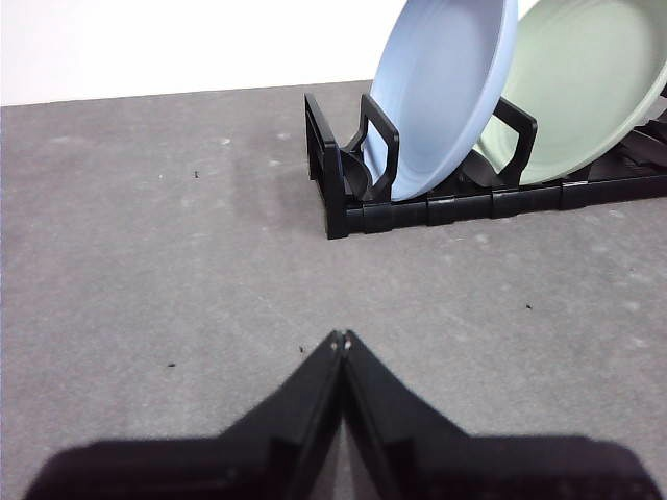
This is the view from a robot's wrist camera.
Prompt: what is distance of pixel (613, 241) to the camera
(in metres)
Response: 0.36 m.

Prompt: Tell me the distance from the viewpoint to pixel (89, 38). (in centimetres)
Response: 62 cm.

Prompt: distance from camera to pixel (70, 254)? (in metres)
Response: 0.35 m.

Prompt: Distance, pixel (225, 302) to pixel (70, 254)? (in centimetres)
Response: 14 cm.

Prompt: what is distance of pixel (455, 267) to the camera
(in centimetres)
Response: 34 cm.

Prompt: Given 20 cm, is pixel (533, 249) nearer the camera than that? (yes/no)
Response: No.

